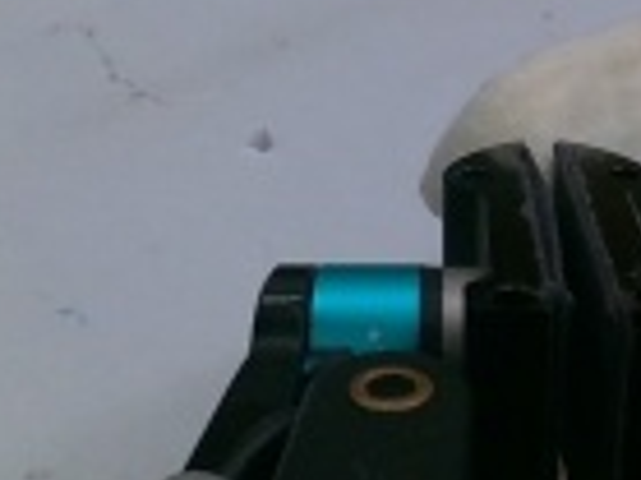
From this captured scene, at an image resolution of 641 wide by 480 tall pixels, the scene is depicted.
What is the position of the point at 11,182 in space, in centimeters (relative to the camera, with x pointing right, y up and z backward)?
(-7.0, 1.4, -23.7)

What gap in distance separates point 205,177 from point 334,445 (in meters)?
0.171

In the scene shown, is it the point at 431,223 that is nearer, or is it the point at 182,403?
the point at 182,403

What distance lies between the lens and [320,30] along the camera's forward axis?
10.23 inches

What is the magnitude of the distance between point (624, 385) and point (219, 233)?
15.4 cm

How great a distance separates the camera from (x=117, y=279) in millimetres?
219

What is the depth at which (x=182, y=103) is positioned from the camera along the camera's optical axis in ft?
0.815

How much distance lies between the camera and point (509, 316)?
80 millimetres

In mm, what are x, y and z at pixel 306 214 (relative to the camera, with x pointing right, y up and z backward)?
(-2, 6, -225)

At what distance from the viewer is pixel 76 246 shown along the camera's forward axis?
8.85 inches

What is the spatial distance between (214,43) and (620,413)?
20.0 centimetres

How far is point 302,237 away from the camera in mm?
222

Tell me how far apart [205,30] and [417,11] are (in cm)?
5.6

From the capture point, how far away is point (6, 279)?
0.221 meters

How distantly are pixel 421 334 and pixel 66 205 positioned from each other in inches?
6.34

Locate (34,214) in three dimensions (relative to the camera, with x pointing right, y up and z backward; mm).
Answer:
(-63, 6, -231)

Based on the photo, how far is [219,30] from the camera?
26.2 centimetres

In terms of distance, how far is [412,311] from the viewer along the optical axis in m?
0.086

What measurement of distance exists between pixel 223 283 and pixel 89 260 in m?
0.030
